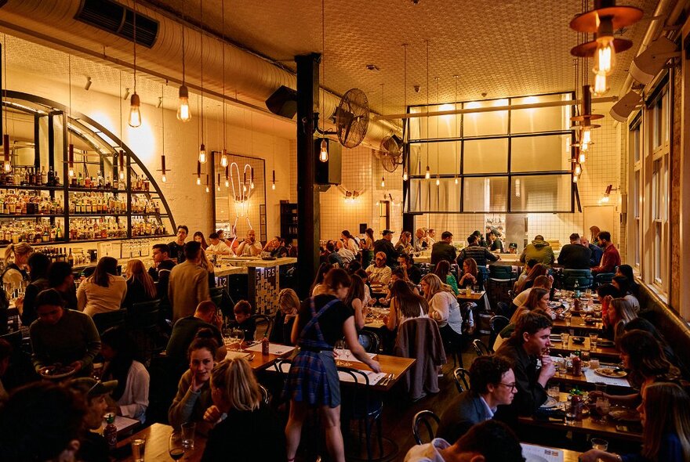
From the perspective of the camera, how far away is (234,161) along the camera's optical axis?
1430cm

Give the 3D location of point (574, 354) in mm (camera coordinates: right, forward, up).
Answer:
(2027, 4668, -1092)

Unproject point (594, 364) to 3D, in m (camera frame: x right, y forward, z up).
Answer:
(2.02, 4.27, -1.08)

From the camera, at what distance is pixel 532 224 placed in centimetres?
1462

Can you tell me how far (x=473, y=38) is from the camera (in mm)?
7285

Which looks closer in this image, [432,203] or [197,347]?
[197,347]

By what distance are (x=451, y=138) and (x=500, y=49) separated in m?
4.00

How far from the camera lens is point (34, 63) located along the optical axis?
847 centimetres

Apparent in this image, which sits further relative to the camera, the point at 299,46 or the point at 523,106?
the point at 523,106

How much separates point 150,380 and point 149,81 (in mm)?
6934

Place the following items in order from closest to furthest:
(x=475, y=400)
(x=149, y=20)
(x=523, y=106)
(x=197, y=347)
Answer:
(x=475, y=400) → (x=197, y=347) → (x=149, y=20) → (x=523, y=106)

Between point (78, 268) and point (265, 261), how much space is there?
3.10m

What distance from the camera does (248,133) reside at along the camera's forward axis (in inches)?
595

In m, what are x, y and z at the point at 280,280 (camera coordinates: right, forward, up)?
(-1.24, 10.16, -0.96)

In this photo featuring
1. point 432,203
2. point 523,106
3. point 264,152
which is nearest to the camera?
point 523,106

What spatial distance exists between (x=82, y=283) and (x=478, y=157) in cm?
837

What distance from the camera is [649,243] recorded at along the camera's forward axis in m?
7.99

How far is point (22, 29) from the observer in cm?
502

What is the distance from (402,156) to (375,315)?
6.35 meters

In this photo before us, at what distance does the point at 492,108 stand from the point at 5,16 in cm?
710

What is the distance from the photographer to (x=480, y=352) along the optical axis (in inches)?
168

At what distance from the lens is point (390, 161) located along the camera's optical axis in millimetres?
12031
